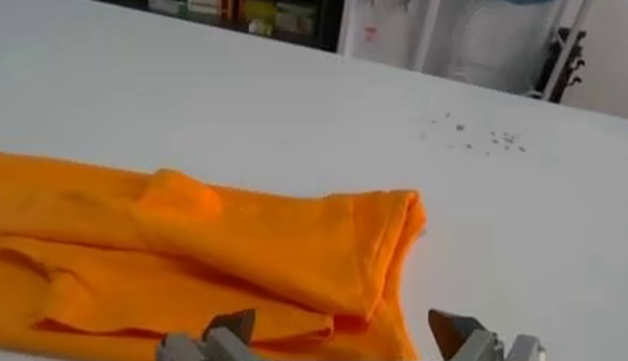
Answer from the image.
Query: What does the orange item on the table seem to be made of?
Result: It seems to be made of soft fabric.
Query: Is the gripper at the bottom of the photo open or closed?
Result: The gripper is open, with a wide gap between its two fingers.
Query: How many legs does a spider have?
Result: A spider has eight legs.
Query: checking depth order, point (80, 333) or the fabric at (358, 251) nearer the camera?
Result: It looks like point (80, 333) is nearer.
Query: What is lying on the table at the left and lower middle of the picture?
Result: It is a folded orange cloth, possibly a piece of clothing.
